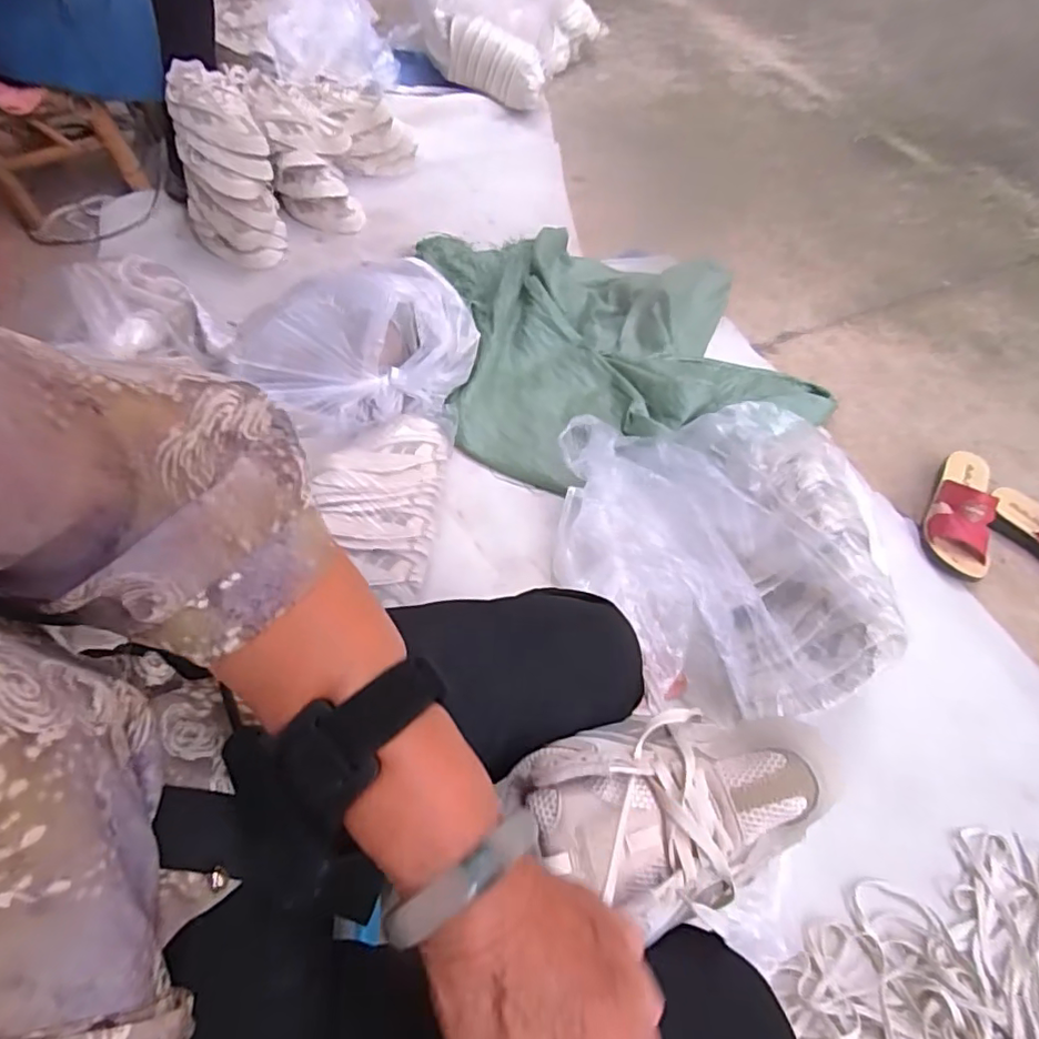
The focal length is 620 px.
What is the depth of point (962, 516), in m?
0.892
